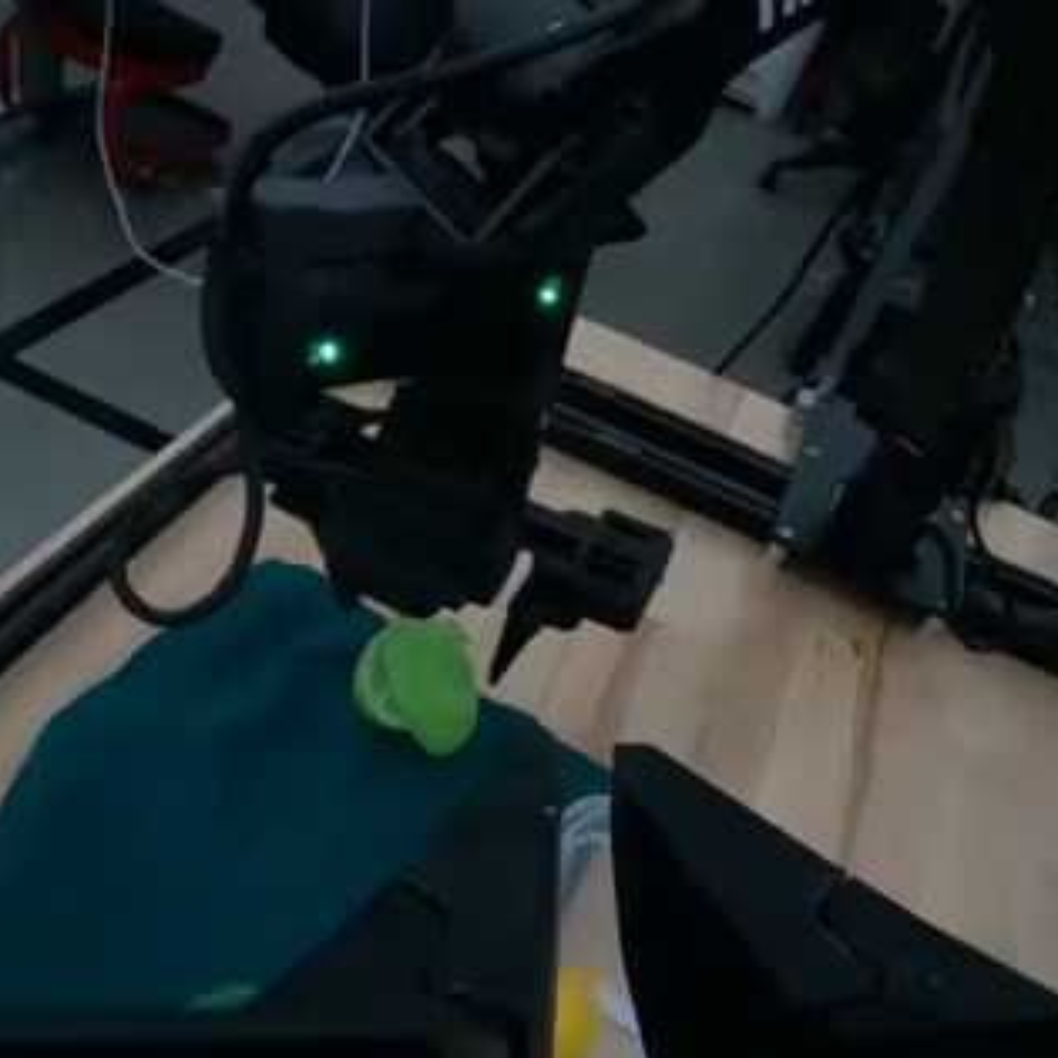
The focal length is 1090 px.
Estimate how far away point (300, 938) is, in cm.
43.3
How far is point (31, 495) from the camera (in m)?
1.799
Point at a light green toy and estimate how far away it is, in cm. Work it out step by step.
Position in the image: (418, 686)
Edge pixels: (368, 648), (477, 709)
Apparent size = √((477 − 368)² + (709 − 648)²) = 125 px
Real size ≈ 5.9 cm
Distance = focal length × real size / apparent size = 1090 × 5.9 / 125 = 51.4 cm
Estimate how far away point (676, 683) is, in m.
0.597
